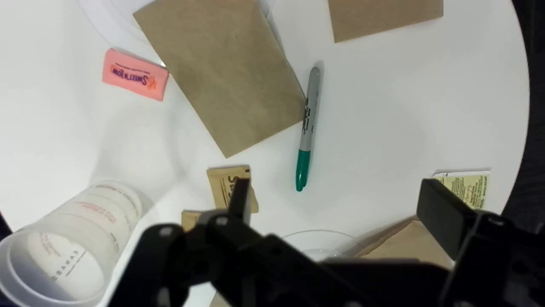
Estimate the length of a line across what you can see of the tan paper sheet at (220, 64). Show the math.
Actual span: about 10.7 cm
Opposite edges: (179, 86), (276, 35)
Span in pixels = sqrt((276 - 179)^2 + (86 - 35)^2) = 110 px
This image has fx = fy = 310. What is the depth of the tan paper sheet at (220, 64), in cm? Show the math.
Depth = focal length * actual span / span in pixels = 310 * 10.7 / 110 = 30.2 cm
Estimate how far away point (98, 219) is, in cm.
28.5
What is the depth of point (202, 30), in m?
0.291
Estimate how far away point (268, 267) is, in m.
0.085
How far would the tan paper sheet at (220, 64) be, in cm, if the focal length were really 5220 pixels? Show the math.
Depth = focal length * actual span / span in pixels = 5220 * 10.7 / 110 = 507.8 cm
